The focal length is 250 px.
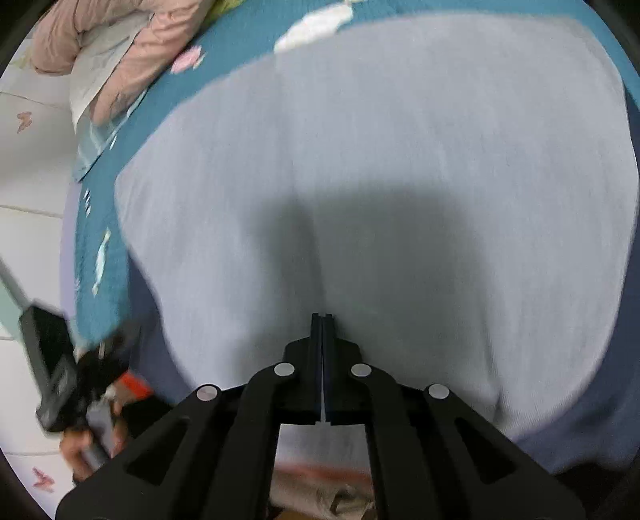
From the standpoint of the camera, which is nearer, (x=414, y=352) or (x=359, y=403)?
(x=359, y=403)

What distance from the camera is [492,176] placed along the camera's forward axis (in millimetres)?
104

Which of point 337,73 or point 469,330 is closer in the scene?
point 469,330

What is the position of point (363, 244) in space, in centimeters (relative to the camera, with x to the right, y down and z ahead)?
(2.3, -0.9, 13.2)

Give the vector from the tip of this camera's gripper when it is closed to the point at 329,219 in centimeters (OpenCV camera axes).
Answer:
(0.4, -6.0, 1.3)

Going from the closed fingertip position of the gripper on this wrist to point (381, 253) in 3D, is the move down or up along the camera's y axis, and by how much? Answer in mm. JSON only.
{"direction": "up", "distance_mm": 40}

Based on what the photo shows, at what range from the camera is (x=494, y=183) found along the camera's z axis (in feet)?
0.341

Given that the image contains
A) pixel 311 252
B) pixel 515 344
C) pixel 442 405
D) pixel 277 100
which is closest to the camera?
pixel 442 405

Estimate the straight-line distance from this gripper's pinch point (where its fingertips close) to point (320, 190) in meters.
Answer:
0.082

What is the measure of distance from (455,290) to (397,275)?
1.25 inches

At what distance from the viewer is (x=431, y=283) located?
0.116 m

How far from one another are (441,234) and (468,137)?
0.203ft

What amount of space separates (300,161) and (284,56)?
5.56 inches

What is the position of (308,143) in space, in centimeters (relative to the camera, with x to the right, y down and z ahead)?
(-0.8, -8.0, 15.6)

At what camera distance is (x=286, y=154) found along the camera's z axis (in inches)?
6.38

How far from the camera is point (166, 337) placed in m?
0.179

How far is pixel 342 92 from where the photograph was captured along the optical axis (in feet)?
0.489

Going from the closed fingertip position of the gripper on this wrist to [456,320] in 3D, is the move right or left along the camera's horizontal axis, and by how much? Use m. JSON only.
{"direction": "right", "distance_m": 0.067}

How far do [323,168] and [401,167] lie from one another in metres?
0.049

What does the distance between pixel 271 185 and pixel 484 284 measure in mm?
144

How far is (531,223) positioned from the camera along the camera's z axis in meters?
0.093

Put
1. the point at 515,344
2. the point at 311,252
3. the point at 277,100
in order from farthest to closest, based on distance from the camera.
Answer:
1. the point at 277,100
2. the point at 311,252
3. the point at 515,344

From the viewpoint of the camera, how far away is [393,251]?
12.6 cm

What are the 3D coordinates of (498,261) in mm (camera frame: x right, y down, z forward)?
(90, 0, 101)

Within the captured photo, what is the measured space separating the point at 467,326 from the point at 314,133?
15.2cm

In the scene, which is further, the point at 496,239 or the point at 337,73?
the point at 337,73

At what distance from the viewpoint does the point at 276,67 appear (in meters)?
0.184
